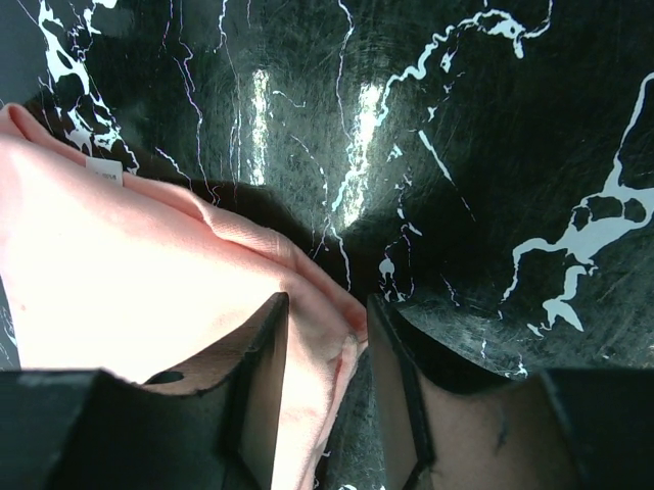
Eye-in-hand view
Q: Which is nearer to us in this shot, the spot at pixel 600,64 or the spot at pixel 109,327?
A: the spot at pixel 600,64
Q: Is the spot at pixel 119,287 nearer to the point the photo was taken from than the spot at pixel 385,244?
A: no
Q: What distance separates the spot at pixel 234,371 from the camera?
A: 7.7 cm
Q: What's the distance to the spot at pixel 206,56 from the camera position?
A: 14.2 cm
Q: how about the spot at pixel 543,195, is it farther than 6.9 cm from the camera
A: yes
